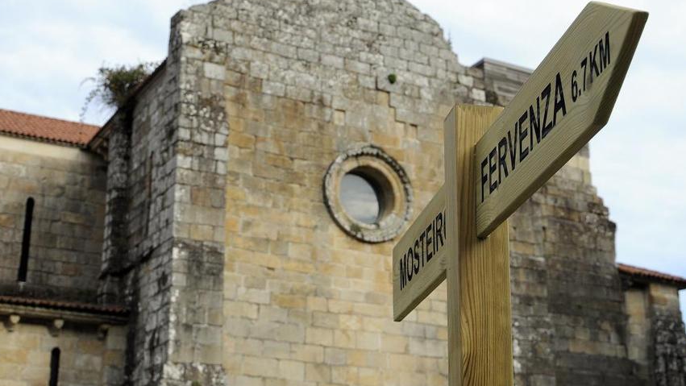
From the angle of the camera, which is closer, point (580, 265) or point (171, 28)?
point (171, 28)

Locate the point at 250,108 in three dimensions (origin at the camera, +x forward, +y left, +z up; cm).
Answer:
(1426, 125, 115)

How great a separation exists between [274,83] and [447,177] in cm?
1109

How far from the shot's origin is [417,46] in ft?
52.1

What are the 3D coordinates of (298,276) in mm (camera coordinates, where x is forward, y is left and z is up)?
(13867, 583, -1093)

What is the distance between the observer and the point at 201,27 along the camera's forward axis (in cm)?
1424

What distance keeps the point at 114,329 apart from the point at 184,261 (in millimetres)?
1773

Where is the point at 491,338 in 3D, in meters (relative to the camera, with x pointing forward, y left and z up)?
(3.29, -0.46, -0.46)

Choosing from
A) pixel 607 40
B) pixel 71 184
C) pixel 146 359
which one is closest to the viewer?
pixel 607 40

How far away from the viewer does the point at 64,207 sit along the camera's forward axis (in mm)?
16636

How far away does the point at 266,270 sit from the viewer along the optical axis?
538 inches

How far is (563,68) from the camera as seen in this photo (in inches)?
117

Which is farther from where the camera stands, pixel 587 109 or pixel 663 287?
pixel 663 287

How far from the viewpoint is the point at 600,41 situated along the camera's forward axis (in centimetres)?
271

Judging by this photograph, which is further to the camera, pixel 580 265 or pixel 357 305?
pixel 580 265

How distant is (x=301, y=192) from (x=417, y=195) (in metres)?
1.82

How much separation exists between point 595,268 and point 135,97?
7801mm

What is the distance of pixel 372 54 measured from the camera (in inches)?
607

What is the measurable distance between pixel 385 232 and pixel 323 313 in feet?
5.04

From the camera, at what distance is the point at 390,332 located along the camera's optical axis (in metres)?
14.3

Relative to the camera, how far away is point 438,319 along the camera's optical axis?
14659mm

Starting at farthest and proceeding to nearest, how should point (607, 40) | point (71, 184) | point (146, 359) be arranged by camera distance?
point (71, 184) → point (146, 359) → point (607, 40)

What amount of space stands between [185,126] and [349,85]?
263 cm
